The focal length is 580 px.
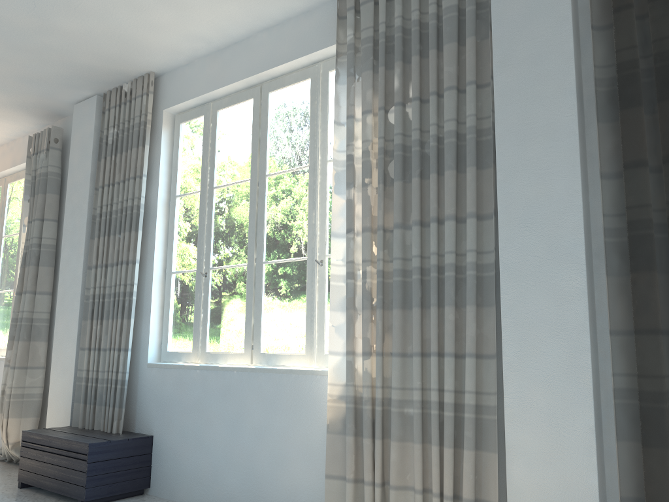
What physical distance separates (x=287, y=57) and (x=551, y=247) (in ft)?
7.38

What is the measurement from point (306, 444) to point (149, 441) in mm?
1437

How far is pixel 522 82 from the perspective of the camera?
8.88ft

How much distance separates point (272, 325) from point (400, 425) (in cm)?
121

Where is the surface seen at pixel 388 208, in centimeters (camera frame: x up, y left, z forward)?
(27, -29, 317)

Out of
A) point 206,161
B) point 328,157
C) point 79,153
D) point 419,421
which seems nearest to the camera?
point 419,421

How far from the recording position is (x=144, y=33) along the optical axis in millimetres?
4101

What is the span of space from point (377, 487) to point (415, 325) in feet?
2.74

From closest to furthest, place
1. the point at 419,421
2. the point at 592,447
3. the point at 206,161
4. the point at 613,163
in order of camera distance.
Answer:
the point at 592,447 < the point at 613,163 < the point at 419,421 < the point at 206,161

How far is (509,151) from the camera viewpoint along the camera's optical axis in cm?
270

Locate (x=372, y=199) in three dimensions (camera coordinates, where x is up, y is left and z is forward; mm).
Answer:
(323, -207, 3188)

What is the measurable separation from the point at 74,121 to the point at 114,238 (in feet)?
4.45

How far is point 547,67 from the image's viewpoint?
2.64m

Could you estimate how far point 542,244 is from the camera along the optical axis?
100 inches

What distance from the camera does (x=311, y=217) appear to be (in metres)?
3.68

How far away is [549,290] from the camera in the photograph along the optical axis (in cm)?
251

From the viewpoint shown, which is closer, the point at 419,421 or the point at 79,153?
the point at 419,421

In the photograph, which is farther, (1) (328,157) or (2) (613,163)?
(1) (328,157)

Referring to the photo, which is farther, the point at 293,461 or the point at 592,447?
the point at 293,461

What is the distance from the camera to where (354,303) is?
314cm

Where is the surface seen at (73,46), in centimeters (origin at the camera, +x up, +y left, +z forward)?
(157, 193, 429)

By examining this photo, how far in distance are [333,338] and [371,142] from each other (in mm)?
1110

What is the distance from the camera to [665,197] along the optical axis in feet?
7.48
